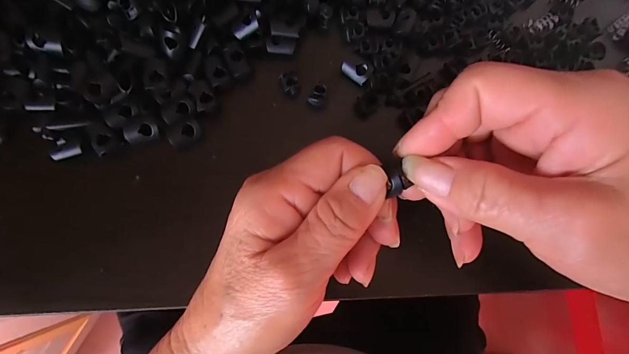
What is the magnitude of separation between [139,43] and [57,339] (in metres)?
0.71

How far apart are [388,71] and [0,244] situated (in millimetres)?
274

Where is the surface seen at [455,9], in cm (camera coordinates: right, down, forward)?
(10.0, -11.9, 23.6)

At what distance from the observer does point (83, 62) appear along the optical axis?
0.20 metres

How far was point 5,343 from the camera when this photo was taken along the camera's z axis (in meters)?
0.51

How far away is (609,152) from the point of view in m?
0.11

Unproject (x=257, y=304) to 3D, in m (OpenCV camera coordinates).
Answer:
(-0.022, 0.048, 0.127)

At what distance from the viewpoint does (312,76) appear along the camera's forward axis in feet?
0.74

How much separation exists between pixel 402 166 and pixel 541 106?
0.05 m

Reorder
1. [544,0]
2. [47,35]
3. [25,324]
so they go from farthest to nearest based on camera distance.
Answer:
[25,324]
[544,0]
[47,35]

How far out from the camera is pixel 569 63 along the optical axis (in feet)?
0.76

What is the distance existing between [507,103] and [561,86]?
1.6 cm

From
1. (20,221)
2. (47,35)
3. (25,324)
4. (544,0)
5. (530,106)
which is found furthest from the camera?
(25,324)

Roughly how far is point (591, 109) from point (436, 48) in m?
0.14

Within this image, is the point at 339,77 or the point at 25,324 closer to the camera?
the point at 339,77

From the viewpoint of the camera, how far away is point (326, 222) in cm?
13.2

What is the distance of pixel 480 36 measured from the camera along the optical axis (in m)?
0.23

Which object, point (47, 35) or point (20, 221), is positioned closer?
point (47, 35)

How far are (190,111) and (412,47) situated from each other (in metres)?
0.15

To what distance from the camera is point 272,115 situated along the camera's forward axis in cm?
22.1

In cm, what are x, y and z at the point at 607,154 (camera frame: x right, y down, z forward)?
(9.4, -0.7, 10.6)

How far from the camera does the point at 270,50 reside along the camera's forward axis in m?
0.22

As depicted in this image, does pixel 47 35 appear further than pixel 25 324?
No
